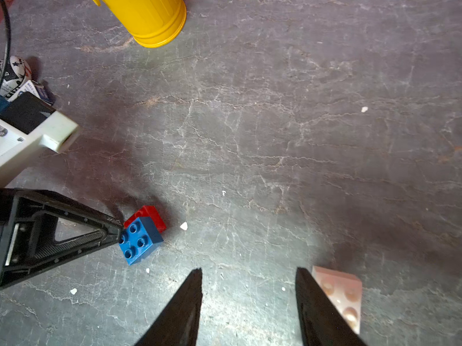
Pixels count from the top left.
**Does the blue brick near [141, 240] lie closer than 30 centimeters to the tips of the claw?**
Yes.

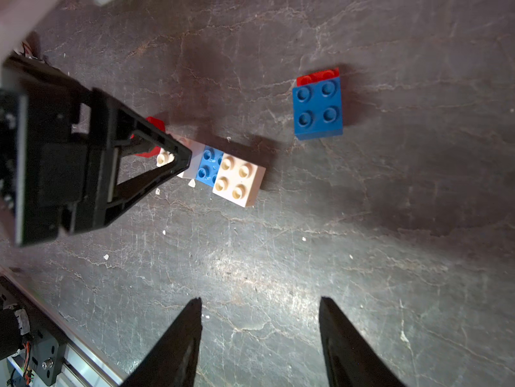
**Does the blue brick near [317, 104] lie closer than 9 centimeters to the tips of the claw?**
No.

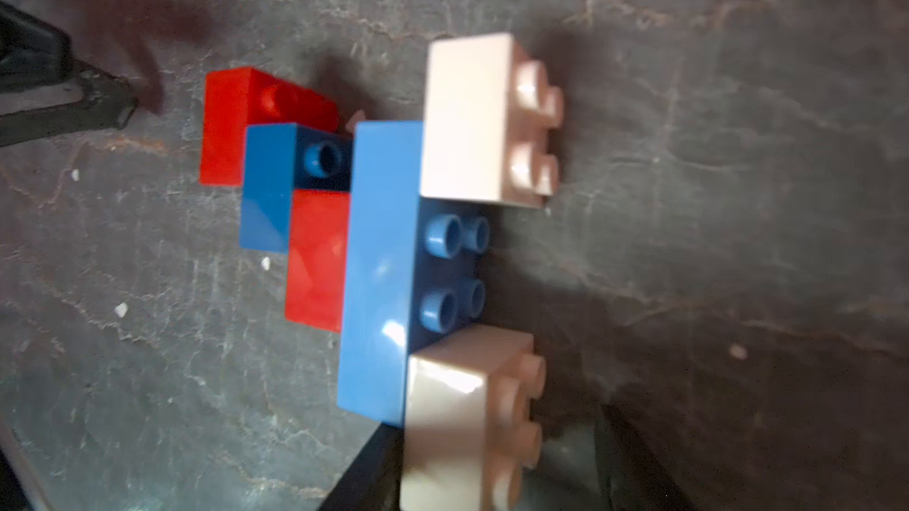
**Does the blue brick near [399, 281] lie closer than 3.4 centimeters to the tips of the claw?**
No.

